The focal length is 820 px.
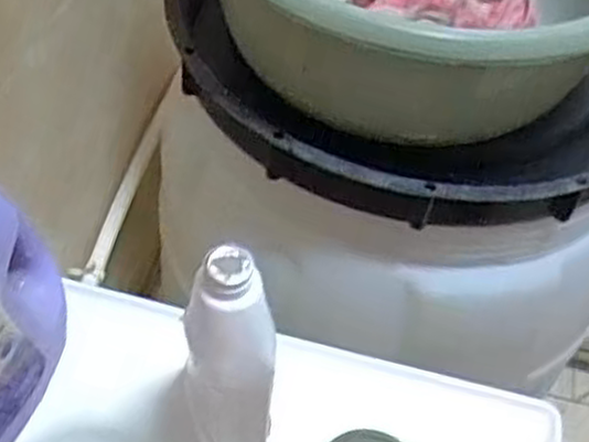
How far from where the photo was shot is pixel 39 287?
22.60 inches

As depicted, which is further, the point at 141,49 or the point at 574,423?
the point at 574,423

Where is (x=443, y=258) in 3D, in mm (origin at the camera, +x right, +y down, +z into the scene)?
(137, 35, 752)

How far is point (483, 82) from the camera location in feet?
2.24

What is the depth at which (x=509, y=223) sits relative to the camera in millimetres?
720

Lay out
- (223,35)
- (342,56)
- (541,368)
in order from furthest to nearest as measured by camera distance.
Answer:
(541,368) → (223,35) → (342,56)

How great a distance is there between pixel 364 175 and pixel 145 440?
0.27m

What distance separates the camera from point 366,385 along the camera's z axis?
62.8cm

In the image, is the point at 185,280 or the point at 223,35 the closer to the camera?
the point at 223,35

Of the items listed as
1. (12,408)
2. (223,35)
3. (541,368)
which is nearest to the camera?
(12,408)

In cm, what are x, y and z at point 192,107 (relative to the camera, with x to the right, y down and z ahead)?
(-10.4, -11.5, 83.4)

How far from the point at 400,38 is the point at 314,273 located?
0.28 meters

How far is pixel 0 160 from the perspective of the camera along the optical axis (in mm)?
735

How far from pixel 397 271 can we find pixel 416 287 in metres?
0.03

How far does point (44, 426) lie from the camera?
641 mm

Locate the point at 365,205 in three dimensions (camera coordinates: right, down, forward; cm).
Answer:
(6.3, -1.3, 72.0)

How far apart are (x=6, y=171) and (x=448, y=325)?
0.44 metres

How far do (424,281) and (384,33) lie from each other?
0.28 metres

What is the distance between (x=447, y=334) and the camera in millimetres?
797

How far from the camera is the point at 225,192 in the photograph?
2.635 ft

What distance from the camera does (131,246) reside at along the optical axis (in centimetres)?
113.8

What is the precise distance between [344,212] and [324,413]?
186 millimetres
